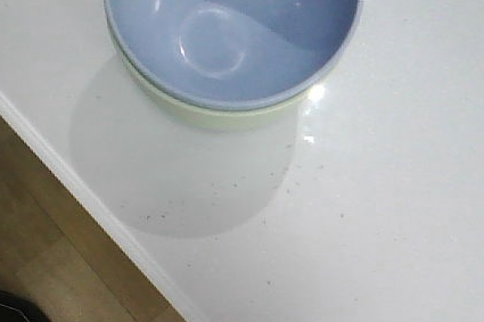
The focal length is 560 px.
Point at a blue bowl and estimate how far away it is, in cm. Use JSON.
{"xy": [224, 44], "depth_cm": 35.2}
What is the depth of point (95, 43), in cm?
37.1
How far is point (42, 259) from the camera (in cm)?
114.2
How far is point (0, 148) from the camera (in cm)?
120.4
